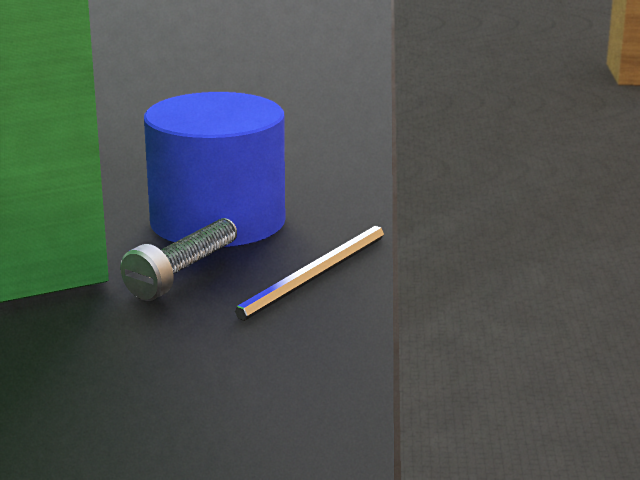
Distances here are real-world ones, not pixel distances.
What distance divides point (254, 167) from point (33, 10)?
0.11m

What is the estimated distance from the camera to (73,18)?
16.24 inches

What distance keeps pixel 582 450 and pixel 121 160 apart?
139.1 cm

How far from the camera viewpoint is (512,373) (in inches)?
80.30

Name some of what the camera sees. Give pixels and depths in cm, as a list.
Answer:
- cylinder (215, 165): 47.1 cm

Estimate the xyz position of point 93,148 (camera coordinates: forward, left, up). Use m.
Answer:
(0.432, 0.077, 0.031)

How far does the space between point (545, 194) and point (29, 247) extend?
7.800ft

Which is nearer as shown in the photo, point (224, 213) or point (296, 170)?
point (224, 213)

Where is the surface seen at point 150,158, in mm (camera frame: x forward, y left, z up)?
(485, 65, 31)

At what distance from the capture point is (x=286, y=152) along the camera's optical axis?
583 millimetres

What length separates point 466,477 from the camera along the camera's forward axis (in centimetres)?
177.6

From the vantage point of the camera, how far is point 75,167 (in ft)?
1.42

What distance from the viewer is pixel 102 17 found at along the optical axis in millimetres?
810

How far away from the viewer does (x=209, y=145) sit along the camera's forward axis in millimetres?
468

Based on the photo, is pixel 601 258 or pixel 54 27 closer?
pixel 54 27

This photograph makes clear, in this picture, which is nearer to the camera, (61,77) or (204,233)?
(61,77)

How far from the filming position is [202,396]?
1.269ft

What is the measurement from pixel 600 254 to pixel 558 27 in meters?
1.73
